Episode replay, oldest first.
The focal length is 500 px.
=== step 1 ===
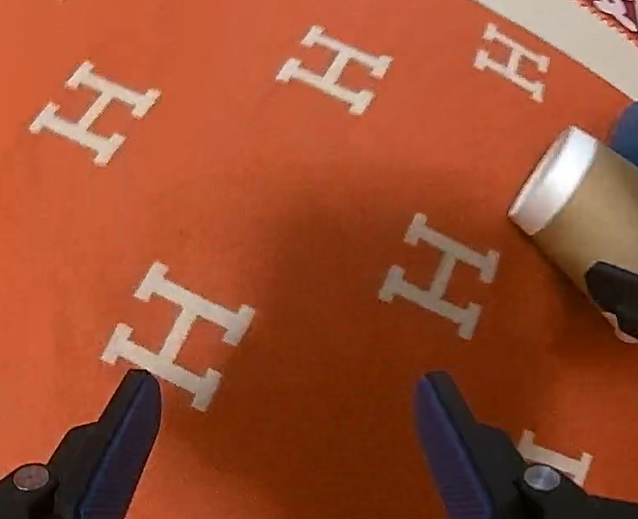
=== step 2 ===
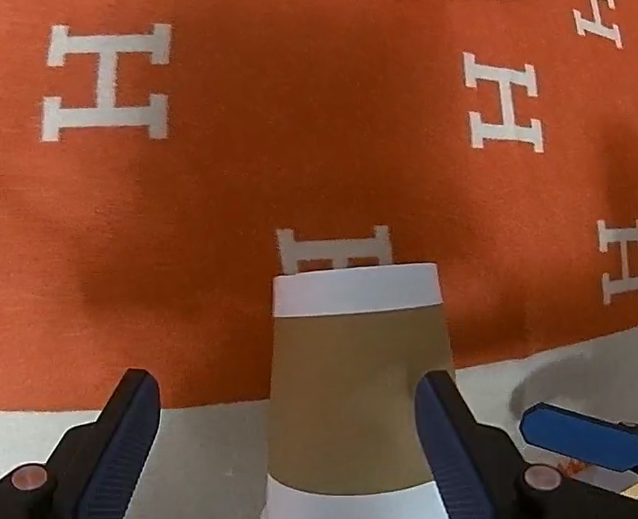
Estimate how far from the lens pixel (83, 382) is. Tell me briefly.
Maybe 16.7 cm.

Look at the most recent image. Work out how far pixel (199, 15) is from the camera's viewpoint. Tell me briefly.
Its depth is about 17.8 cm.

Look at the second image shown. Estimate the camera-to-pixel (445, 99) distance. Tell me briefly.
Close to 21.5 cm.

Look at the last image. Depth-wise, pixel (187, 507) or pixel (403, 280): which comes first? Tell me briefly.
It looks like pixel (403, 280) is nearer.

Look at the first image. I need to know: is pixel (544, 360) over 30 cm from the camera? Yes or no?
no

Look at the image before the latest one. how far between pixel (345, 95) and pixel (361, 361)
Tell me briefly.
I'd say 13.0 cm.

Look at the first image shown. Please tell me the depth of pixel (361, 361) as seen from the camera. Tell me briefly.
20.5 cm or so.

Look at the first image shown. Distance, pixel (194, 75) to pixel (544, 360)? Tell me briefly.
Just about 21.9 cm.

